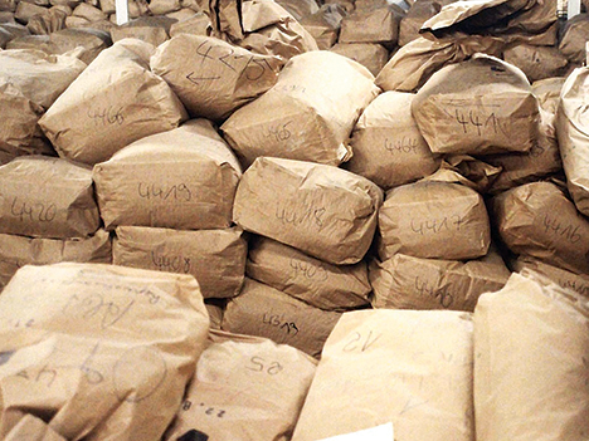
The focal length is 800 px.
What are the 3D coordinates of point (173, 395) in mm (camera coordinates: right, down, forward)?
(-178, 260, 1206)

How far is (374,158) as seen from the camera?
7.03 feet

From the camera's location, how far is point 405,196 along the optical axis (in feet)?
6.58

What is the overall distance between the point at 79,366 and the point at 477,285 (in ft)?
3.66

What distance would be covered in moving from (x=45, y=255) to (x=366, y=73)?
1.11 m

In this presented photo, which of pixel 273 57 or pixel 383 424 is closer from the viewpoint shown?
pixel 383 424

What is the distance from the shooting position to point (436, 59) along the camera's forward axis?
2.28 metres

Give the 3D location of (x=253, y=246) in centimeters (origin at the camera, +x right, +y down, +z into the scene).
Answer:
(-10, 7, 209)

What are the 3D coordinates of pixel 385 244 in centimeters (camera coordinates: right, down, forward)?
(23, 6, 201)

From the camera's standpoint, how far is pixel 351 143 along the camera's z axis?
86.5 inches

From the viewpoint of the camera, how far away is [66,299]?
4.21 feet

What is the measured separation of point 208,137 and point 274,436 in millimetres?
1000

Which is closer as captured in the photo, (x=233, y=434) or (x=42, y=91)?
(x=233, y=434)

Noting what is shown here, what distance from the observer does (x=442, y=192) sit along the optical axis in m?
1.98

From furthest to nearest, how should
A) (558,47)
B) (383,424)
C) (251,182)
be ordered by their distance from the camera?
1. (558,47)
2. (251,182)
3. (383,424)

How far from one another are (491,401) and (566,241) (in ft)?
3.08

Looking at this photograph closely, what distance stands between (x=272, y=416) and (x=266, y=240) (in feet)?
2.81

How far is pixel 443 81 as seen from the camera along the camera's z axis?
6.71 ft

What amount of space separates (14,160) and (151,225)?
404mm

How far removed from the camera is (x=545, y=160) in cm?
195

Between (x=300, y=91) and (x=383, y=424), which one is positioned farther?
(x=300, y=91)

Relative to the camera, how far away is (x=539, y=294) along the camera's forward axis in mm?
1266

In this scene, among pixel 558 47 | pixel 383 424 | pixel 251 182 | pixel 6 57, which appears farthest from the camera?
pixel 558 47
